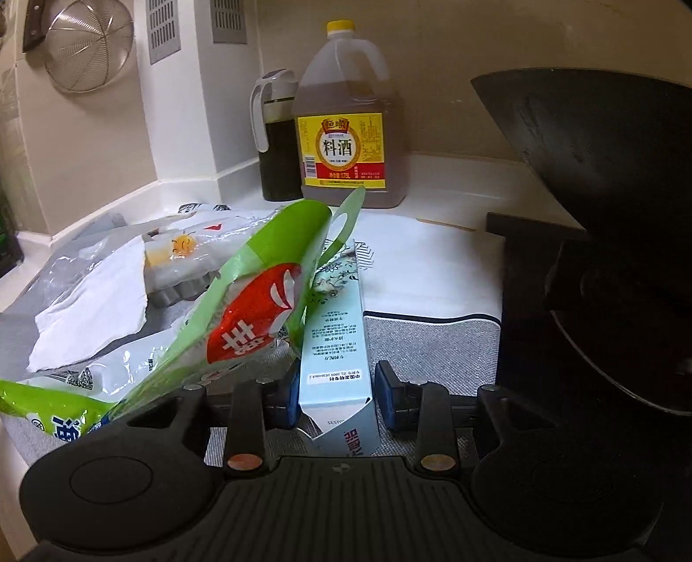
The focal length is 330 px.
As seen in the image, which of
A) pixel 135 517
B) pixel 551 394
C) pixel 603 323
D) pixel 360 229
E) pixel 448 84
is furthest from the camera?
pixel 448 84

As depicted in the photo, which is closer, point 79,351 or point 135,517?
point 135,517

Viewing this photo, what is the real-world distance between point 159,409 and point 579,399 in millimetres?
191

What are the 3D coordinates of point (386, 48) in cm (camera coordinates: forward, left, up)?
(38.2, -5.8, 33.4)

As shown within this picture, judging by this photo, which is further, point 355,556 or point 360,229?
point 360,229

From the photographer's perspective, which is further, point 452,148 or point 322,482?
point 452,148

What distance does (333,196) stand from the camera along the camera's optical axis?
0.418 meters

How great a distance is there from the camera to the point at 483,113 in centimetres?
38.5

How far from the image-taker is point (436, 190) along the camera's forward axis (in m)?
0.451

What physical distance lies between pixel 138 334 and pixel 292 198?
0.317 metres

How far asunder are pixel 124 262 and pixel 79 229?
24.8 centimetres

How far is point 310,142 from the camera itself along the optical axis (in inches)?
15.40

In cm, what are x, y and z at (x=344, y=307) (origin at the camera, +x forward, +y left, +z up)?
(14.7, 0.1, -1.2)

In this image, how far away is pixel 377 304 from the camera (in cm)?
21.2

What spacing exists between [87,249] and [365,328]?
0.988 feet

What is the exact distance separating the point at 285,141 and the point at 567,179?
0.380 meters

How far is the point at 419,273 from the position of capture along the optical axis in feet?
0.767

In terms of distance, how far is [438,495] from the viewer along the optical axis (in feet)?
0.151

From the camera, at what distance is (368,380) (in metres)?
0.111

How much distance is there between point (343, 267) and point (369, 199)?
248 millimetres

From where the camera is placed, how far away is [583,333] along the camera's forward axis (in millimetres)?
172

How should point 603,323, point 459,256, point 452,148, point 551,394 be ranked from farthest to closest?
point 452,148
point 459,256
point 603,323
point 551,394

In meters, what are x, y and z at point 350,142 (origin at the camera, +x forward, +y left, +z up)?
(0.369, -0.005, 0.166)
